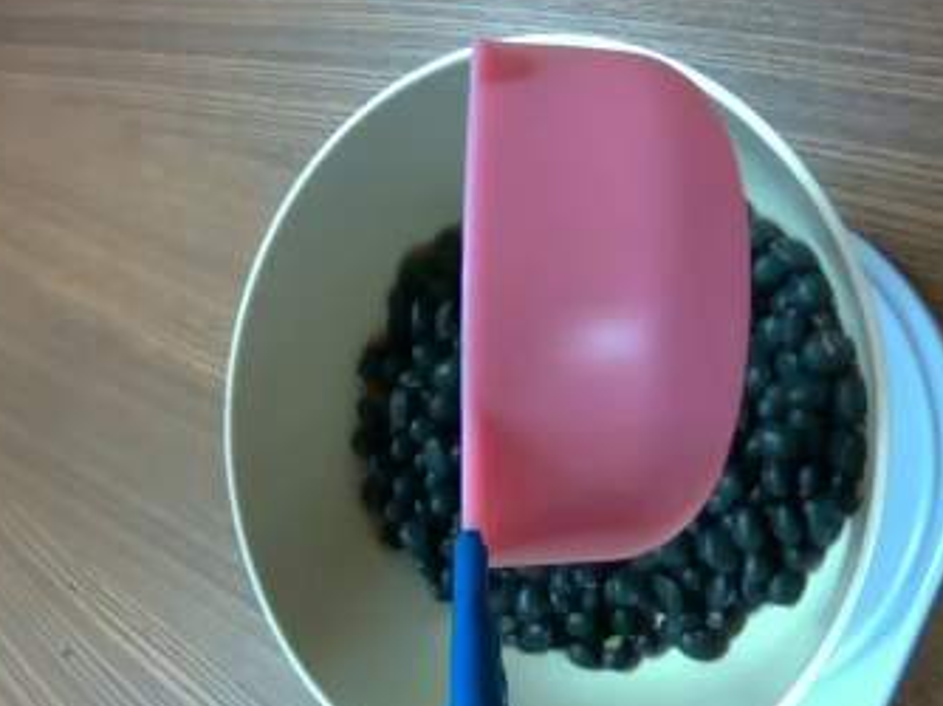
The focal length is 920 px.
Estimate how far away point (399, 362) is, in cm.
26.1
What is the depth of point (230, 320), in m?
0.402
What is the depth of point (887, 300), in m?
0.220
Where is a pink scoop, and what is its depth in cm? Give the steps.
Pixel: (605, 213)
Opposite edges: (465, 302), (750, 310)
Size in pixels = √((750 − 465)² + (310 − 302)²) = 285 px
True size ≈ 3.4 cm
Depth = focal length × true size ÷ size in pixels = 920 × 3.4 ÷ 285 = 11.0 cm
